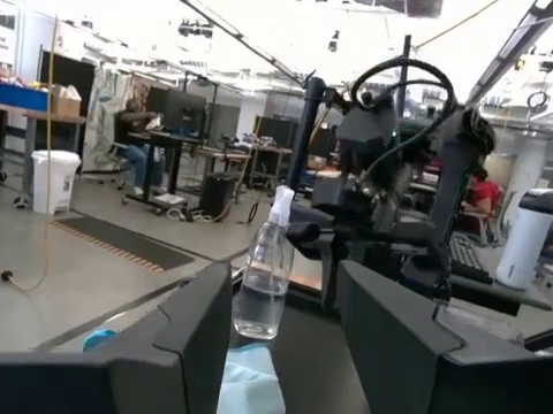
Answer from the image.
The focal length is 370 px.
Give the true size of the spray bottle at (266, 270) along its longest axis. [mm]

253 mm

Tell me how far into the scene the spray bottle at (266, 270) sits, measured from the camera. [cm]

59.9 cm

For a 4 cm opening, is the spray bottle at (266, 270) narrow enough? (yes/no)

no

